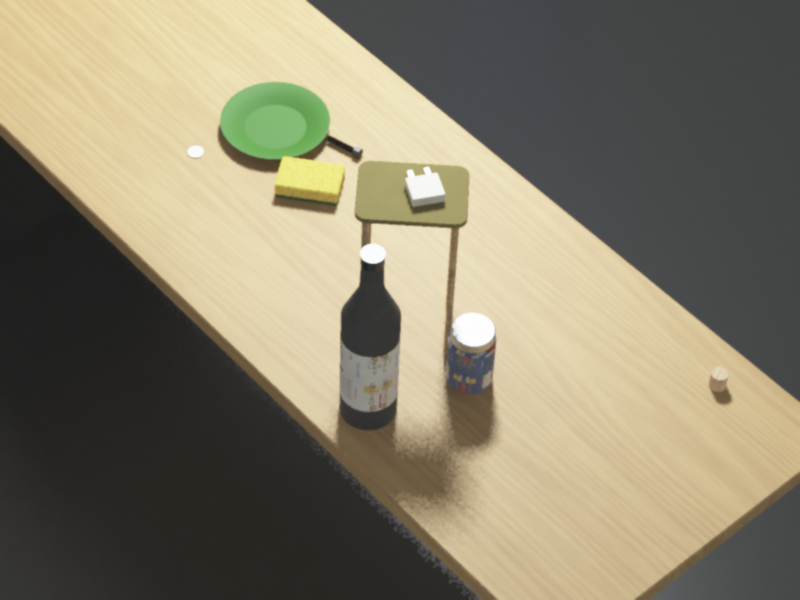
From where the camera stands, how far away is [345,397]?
2732 mm

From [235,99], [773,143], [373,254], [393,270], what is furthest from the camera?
[773,143]

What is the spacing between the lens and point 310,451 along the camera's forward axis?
11.492 ft

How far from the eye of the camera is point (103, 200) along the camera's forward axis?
118.65 inches

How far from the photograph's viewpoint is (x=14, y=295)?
3.704 meters

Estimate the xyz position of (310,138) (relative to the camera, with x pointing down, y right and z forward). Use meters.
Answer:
(-0.235, -0.130, 3.091)

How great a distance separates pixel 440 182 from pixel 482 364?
25.1cm

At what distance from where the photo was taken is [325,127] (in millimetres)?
3099

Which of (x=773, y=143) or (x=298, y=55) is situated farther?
(x=773, y=143)

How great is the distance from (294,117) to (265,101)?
53 millimetres

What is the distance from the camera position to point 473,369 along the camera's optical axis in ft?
9.049

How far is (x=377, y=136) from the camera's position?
10.216 feet

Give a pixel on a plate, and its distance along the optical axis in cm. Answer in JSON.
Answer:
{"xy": [275, 120], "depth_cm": 312.3}

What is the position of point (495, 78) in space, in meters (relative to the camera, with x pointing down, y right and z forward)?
(-0.427, 0.184, 4.098)

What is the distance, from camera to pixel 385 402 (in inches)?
107.38

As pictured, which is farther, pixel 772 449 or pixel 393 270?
pixel 393 270

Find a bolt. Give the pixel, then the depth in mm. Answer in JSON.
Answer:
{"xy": [349, 148], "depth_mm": 3080}

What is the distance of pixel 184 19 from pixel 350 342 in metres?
0.836

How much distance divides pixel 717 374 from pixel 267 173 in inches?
28.18
